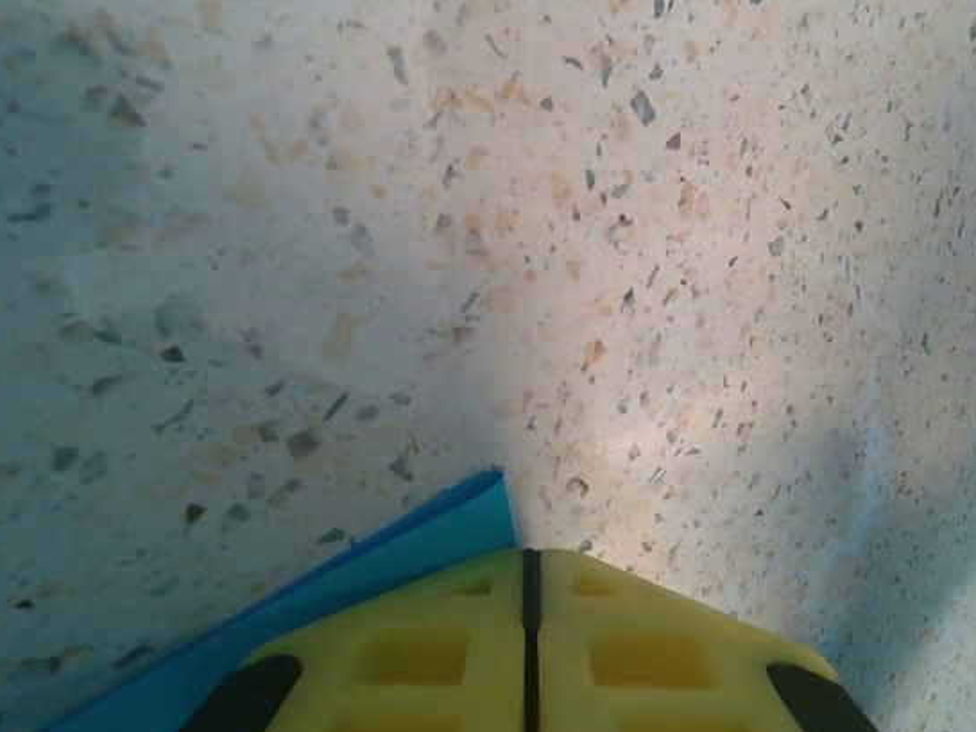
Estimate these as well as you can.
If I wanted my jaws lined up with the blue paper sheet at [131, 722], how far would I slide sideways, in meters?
0.037 m to the left

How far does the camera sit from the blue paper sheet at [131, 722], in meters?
about 0.064 m

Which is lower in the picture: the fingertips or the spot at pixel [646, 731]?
the spot at pixel [646, 731]

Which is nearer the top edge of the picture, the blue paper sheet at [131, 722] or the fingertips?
the fingertips

